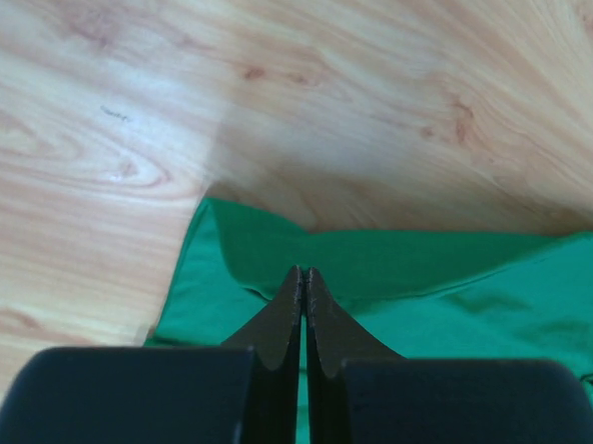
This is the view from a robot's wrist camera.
Input: Is point (365,127) further back in the scene than point (504,209)?
Output: No.
Input: Any idea how far point (353,170) is from point (482,43) (millimeters)? Tell me briefly.
Output: Estimated: 90 millimetres.
Input: Looking at this photo, is point (299,139) farther from the camera than point (229,297)?
Output: No.
Input: How far away does point (482,43) sit from the point where this was shot (millimeters)? Tell me briefly.
Output: Somewhere near 192 millimetres.
Input: How far into the scene is point (375,65), counting from the camera (millimeters)? Answer in a sentence.
Output: It's 189 millimetres away.
Input: Depth estimate for point (353,170), please. Answer in millimeters. Answer in a sentence.
Output: I'd estimate 214 millimetres.
Input: Point (504,209) is how far from point (229,297) (millimeters)? Tell me briefly.
Output: roughly 180 millimetres
